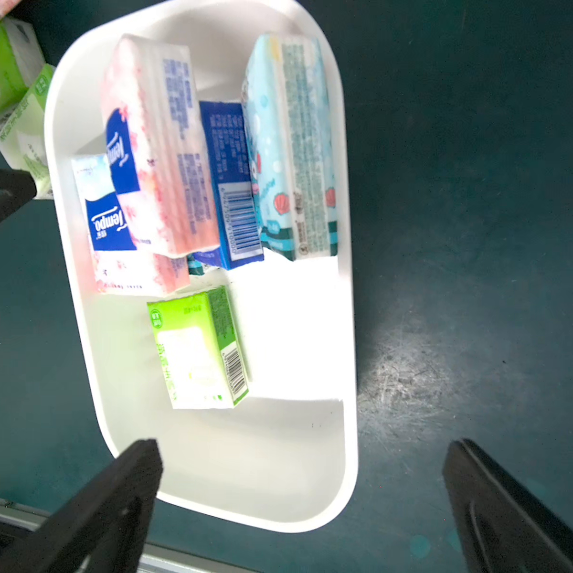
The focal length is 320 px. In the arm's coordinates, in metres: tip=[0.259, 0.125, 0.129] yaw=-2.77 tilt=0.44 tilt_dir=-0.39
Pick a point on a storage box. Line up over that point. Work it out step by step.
Storage box: pixel (298, 323)
Where the gripper would land: (345, 376)
Gap right in the picture ~ -0.043 m
Gap up in the picture ~ 0.003 m
Picture right, in the arm's axes = (cos(yaw), sin(yaw)) = (cos(-2.77), sin(-2.77)) = (-0.932, -0.363)
Picture up, in the arm's axes = (-sin(yaw), cos(yaw)) = (0.363, -0.932)
Move = gap right * picture right + gap up * picture up = -0.043 * (-0.932, -0.363) + 0.003 * (0.363, -0.932) = (0.041, 0.013) m
Target = tip + move = (0.259, 0.125) + (0.041, 0.013) = (0.300, 0.138) m
Length of the move = sqrt(0.041**2 + 0.013**2) = 0.043 m
Lined up already (within 0.02 m)? 0.043 >= 0.02, so no
